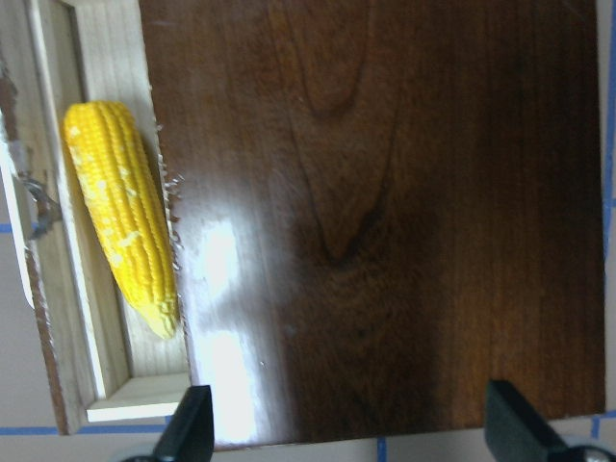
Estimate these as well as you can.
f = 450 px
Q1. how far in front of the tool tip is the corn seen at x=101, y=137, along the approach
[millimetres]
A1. 153

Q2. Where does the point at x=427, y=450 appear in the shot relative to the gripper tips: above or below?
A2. Below

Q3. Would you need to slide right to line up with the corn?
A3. Nope

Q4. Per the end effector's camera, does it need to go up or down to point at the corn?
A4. up

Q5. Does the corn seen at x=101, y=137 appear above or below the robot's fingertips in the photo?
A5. Above

